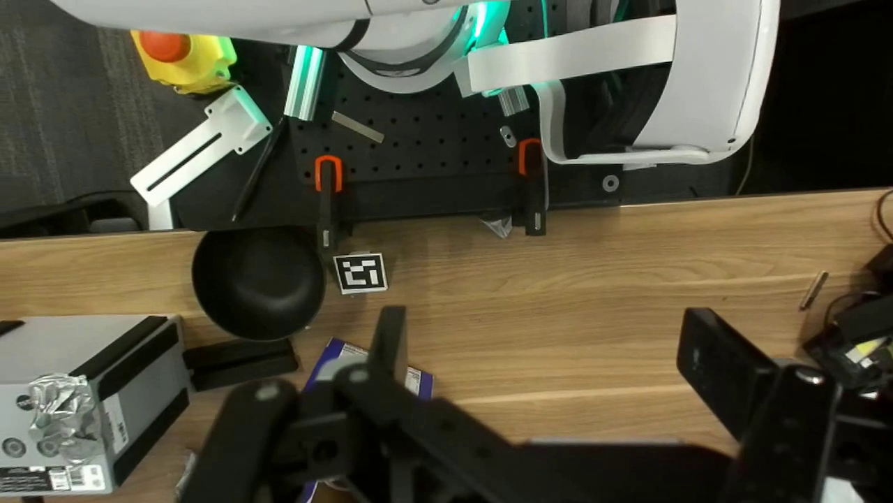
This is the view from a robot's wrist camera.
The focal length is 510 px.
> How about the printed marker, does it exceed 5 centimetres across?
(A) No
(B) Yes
(B) Yes
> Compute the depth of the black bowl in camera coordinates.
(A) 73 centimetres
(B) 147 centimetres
(A) 73 centimetres
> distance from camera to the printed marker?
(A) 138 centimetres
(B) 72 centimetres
(B) 72 centimetres
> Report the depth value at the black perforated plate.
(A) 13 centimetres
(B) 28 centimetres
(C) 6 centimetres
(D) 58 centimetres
(D) 58 centimetres
